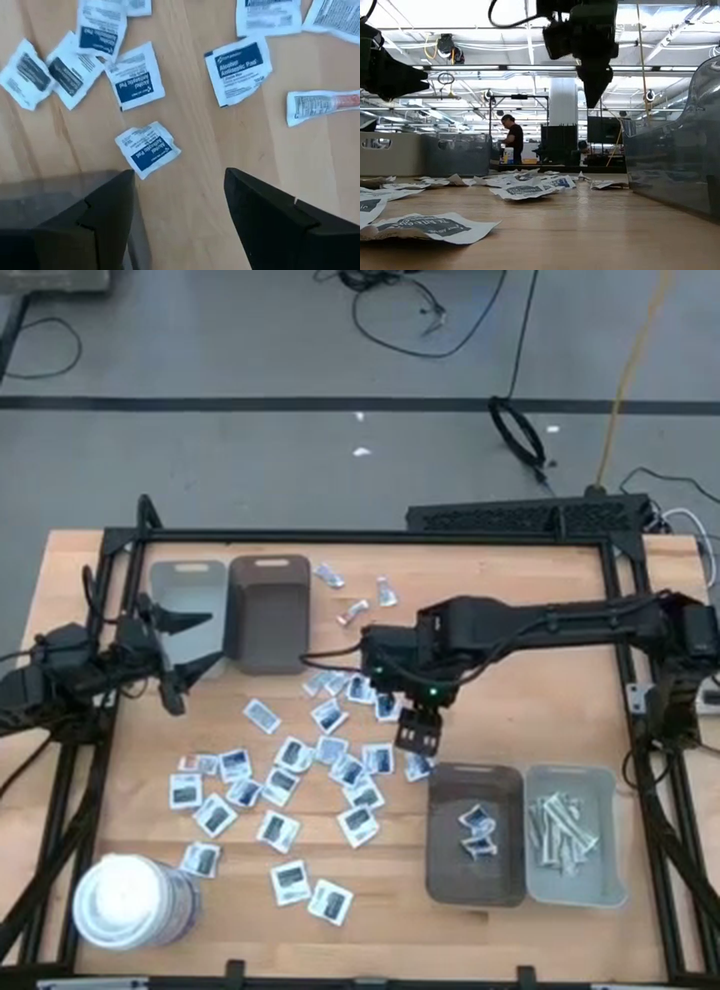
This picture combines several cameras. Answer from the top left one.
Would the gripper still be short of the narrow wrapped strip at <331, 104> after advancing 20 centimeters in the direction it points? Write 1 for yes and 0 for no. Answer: 0
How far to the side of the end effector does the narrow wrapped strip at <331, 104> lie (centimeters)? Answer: right by 13.4 centimeters
